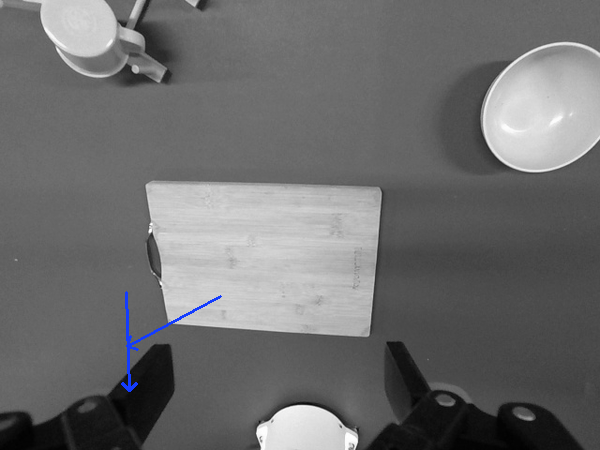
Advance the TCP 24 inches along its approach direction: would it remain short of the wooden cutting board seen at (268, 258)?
No.
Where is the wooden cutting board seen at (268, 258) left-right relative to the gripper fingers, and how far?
Left by 1.6 inches.
